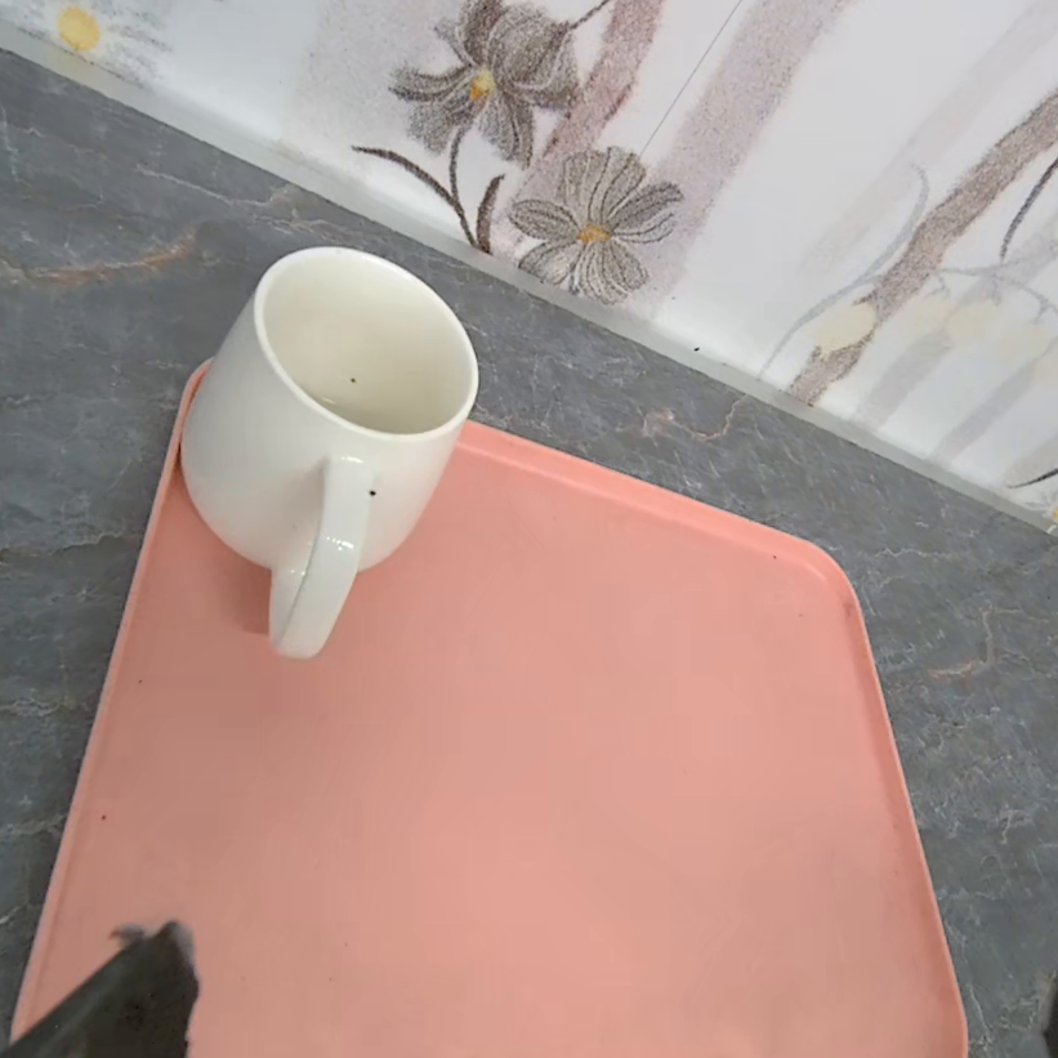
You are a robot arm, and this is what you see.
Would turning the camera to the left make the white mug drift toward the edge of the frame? No
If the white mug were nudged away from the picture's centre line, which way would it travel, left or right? Left
